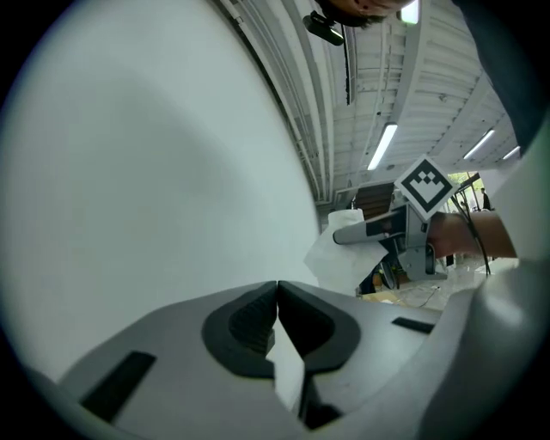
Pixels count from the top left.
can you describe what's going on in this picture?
it's a wide fisheye view from a gripper, with its black fingertips at the bottom and a big smooth white surface filling the left side. on the right, a person's arm is by another gripper-like device with a patterned marker on it, next to something white and thin. behind that is a big indoor space with a white ceiling, beams and pipes.
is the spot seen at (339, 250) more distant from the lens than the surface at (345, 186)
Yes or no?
no
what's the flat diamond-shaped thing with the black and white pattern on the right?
it's a printed square marker, like the kind cameras use for tracking.
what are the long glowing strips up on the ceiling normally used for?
they're lights, used to light up the room.
